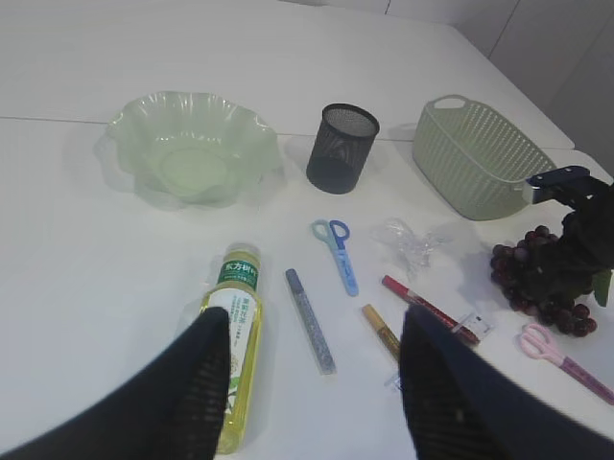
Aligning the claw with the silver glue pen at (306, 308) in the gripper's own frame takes 6 millimeters left and 210 millimeters down.
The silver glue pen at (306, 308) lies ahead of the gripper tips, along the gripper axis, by 345 millimeters.
